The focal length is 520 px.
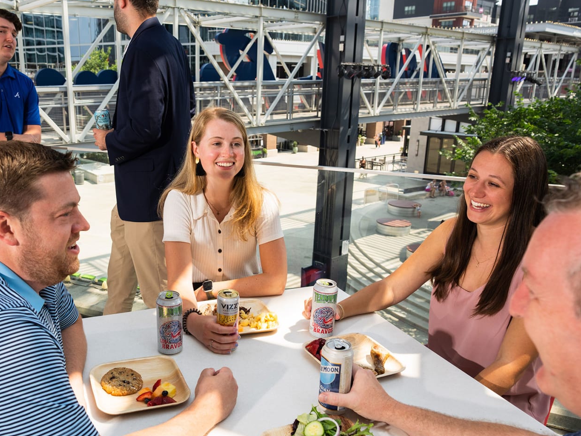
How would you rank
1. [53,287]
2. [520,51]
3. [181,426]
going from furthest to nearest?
[520,51] → [53,287] → [181,426]

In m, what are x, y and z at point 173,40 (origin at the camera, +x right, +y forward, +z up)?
(-0.61, 2.70, 0.92)

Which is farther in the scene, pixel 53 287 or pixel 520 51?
pixel 520 51

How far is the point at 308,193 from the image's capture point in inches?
148

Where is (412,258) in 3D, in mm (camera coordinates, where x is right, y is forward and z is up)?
(474, 2190, -165)

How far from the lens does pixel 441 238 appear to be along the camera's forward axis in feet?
7.09

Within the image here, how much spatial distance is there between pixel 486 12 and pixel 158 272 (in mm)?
71959

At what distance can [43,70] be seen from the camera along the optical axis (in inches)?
484

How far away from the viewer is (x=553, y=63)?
99.9 feet

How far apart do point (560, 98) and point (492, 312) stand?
44.1 feet

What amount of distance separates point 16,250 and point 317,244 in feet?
10.2

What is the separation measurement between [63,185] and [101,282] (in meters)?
2.87

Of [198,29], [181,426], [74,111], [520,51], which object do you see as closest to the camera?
[181,426]

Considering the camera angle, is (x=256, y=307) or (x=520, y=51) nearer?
(x=256, y=307)

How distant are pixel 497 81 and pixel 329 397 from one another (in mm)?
17424

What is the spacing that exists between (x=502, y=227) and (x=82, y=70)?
19.2m

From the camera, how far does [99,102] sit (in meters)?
10.0

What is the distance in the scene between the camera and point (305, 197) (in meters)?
3.79

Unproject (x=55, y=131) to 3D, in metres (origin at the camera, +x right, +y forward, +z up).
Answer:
(-4.34, 9.23, 1.60)

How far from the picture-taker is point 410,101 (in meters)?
17.6

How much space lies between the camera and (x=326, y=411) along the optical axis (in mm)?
1339

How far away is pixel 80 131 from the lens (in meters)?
9.53

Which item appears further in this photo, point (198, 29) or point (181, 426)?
point (198, 29)
